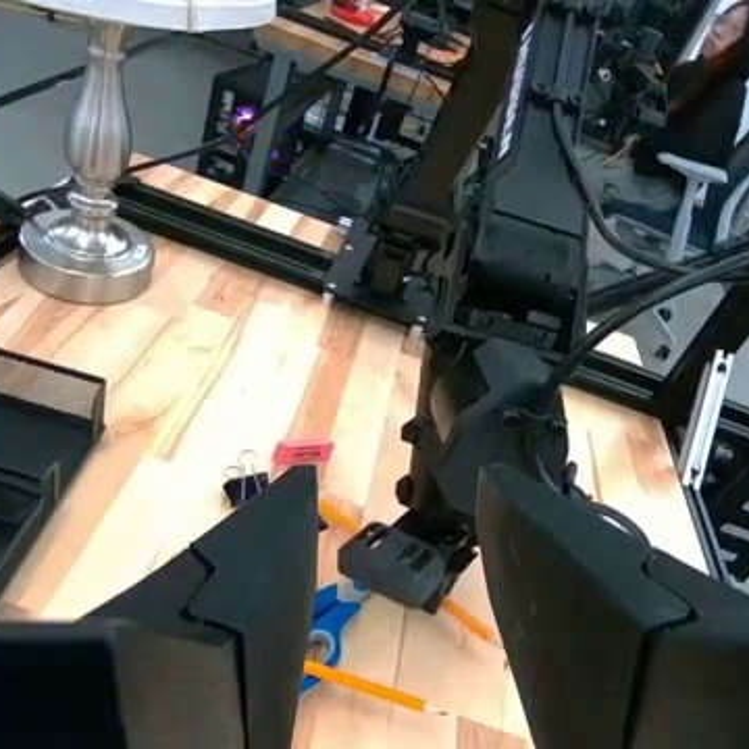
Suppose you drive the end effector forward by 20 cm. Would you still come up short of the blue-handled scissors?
yes
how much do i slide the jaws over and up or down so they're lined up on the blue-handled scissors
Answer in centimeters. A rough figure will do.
1 to the left and 24 down
